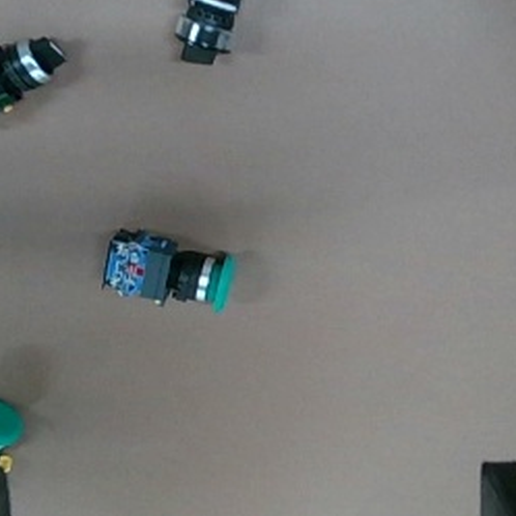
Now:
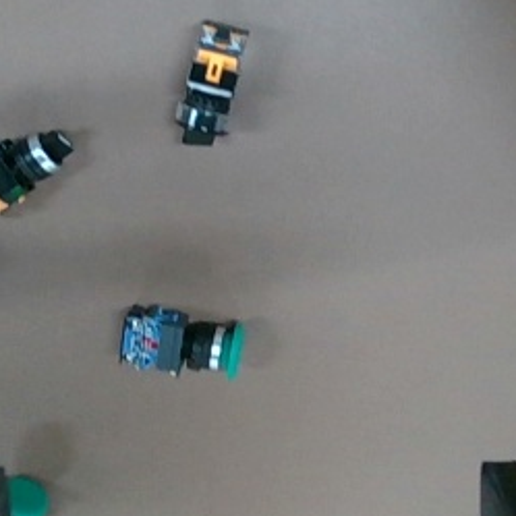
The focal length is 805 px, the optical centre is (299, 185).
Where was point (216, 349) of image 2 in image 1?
[204, 280]
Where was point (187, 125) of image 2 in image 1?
[187, 40]
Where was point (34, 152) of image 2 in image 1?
[23, 59]
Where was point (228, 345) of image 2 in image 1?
[217, 277]
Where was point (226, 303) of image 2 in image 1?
[218, 233]
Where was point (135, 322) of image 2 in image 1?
[121, 246]
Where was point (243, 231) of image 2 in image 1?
[239, 158]
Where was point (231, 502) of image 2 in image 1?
[210, 439]
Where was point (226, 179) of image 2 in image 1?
[225, 102]
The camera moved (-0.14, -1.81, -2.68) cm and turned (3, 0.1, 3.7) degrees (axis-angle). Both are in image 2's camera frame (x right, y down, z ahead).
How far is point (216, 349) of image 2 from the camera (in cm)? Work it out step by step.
Match in image 1: (204, 280)
Lens distortion: small
With the camera's turn undone = (204, 280) rotated by (-3, -0.1, -3.7) degrees = (210, 329)
Disparity in y = 329 - 349 = -20 px
Pixels from centre = 329 - 185 = 144 px
Depth = (focal length * move down - pixels from centre * move ahead) / disparity = (805 * (-1.81) - 144 * (-2.68)) / (-20) = (-1457.05 - (-385.92)) / (-20) = -1071.13 / (-20) = 53.6 cm
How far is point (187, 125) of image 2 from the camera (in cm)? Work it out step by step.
Match in image 1: (187, 40)
Lens distortion: small
With the camera's turn undone = (187, 40) rotated by (-3, -0.1, -3.7) degrees = (179, 91)
Disparity in y = 91 - 125 = -34 px
Pixels from centre = 91 - 185 = -94 px
Depth = (focal length * move down - pixels from centre * move ahead) / disparity = (805 * (-1.81) - (-94) * (-2.68)) / (-34) = (-1457.05 - 251.92) / (-34) = -1708.97 / (-34) = 50.3 cm
